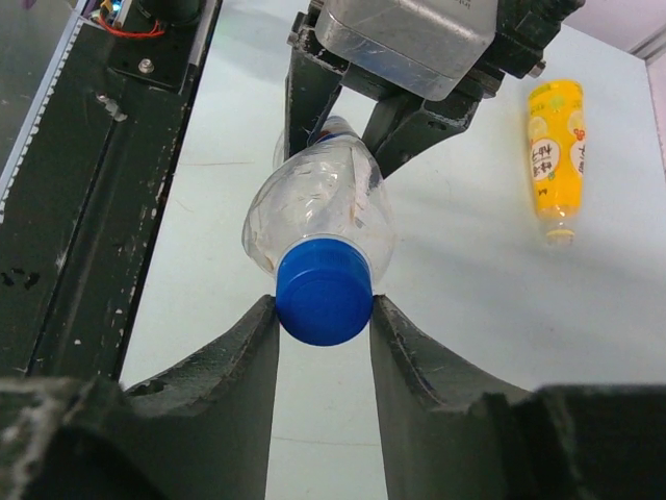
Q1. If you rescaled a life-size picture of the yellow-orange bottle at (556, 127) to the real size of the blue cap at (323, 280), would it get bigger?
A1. no

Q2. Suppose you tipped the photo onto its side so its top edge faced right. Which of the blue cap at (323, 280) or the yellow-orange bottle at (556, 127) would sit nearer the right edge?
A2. the yellow-orange bottle

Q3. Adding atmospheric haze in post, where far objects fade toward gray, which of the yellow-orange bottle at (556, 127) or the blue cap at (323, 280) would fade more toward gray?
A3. the yellow-orange bottle

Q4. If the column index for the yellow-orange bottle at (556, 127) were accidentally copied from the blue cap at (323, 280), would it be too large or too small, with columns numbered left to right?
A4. too small

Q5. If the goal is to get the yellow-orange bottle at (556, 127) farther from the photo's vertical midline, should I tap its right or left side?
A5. left

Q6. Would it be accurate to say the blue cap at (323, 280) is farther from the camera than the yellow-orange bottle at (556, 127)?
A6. no

